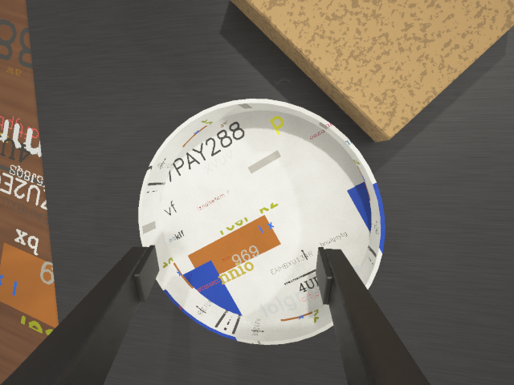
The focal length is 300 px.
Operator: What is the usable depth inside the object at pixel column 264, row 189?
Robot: 20 mm.
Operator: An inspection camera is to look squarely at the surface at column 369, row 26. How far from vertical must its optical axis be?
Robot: 0°.
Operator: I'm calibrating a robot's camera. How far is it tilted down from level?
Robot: 76°.
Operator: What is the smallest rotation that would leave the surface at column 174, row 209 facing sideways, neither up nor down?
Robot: 90°.
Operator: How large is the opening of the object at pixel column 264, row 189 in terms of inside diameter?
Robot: 130 mm.
